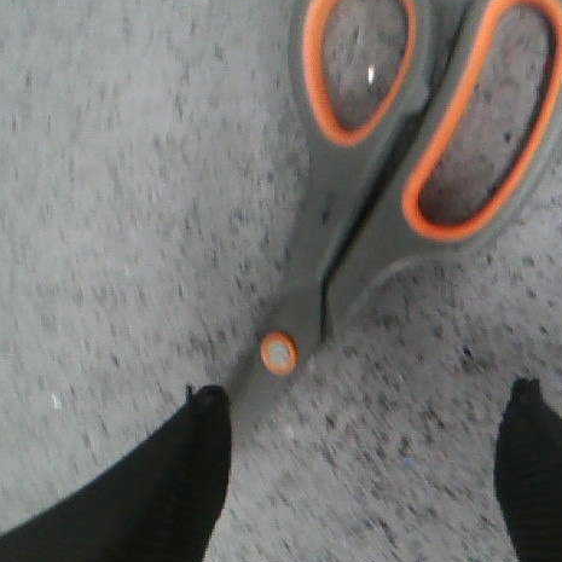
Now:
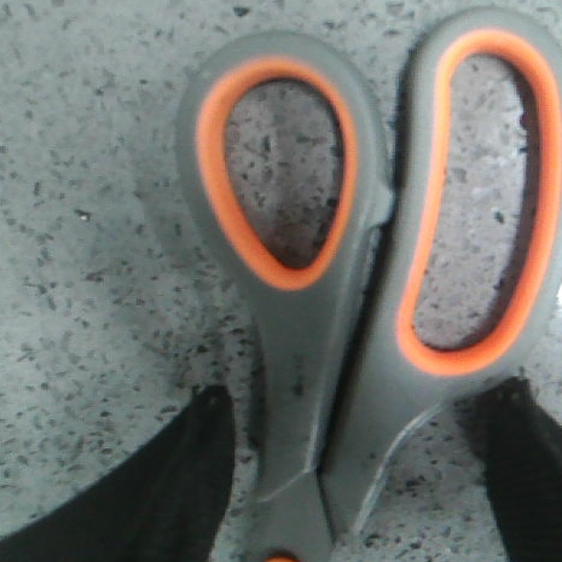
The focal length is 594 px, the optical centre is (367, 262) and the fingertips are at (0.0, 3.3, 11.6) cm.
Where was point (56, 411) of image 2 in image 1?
[164, 193]
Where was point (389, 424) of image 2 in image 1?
[379, 260]
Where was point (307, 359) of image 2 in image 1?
[336, 199]
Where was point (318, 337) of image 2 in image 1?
[348, 186]
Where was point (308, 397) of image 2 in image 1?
[330, 227]
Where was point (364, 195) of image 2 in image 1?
[408, 86]
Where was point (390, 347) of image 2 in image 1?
[394, 205]
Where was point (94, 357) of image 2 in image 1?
[198, 160]
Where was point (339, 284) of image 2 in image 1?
[372, 151]
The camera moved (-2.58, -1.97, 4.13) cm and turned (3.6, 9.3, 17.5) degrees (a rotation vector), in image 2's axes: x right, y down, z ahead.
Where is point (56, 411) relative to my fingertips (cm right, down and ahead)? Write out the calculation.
Match in image 1: (164, 193)
Lens distortion: small
Without the rotation = (164, 193) rotated by (-3.6, -9.3, -17.5) degrees = (44, 310)
Shift in y = 310 - 411 = -101 px
Pixels from centre = 310 - 262 = 48 px
Depth = (focal length * move down - pixels from centre * move ahead) / shift = (594 * (-1.97) - 48 * 4.13) / (-101) = (-1170.18 - 198.24) / (-101) = -1368.42 / (-101) = 13.5 cm
Right of the camera = (x - centre x) * depth / focal length = (56 - 367) * 13.5 / 594 = -7.1 cm
Down from the camera = (y - centre y) * depth / focal length = (411 - 262) * 13.5 / 594 = 3.4 cm
From the fingertips = (right, down, depth) - fingertips = (-7.1, 3.4, 13.5) - (0.0, 3.3, 11.6) = (-7.1, 0.1, 1.9) cm
Between the fingers? no
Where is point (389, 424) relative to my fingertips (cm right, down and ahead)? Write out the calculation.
Match in image 1: (379, 260)
Lens distortion: small
Without the rotation = (379, 260) rotated by (-3.6, -9.3, -17.5) degrees = (288, 308)
Shift in y = 308 - 424 = -116 px
Pixels from centre = 308 - 262 = 46 px
Depth = (focal length * move down - pixels from centre * move ahead) / shift = (594 * (-1.97) - 46 * 4.13) / (-116) = (-1170.18 - 189.98) / (-116) = -1360.16 / (-116) = 11.7 cm
Right of the camera = (x - centre x) * depth / focal length = (389 - 367) * 11.7 / 594 = 0.4 cm
Down from the camera = (y - centre y) * depth / focal length = (424 - 262) * 11.7 / 594 = 3.2 cm
From the fingertips = (right, down, depth) - fingertips = (0.4, 3.2, 11.7) - (0.0, 3.3, 11.6) = (0.4, -0.1, 0.1) cm
Between the fingers? yes
